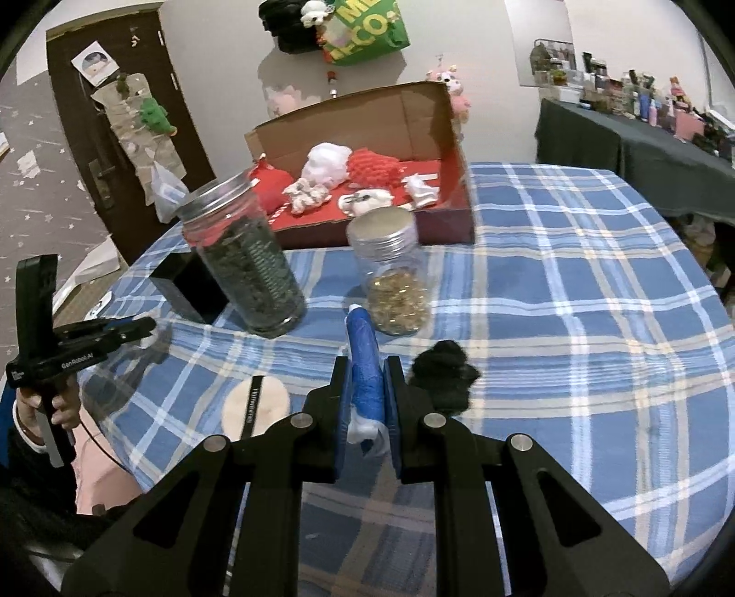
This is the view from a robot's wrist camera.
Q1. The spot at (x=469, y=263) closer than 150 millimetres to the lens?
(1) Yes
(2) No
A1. 2

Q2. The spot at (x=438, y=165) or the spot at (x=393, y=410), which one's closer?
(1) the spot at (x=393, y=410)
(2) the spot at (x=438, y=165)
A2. 1

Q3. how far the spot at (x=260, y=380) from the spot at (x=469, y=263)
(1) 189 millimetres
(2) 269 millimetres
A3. 1

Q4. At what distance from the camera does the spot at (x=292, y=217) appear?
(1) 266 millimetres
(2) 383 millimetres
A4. 2

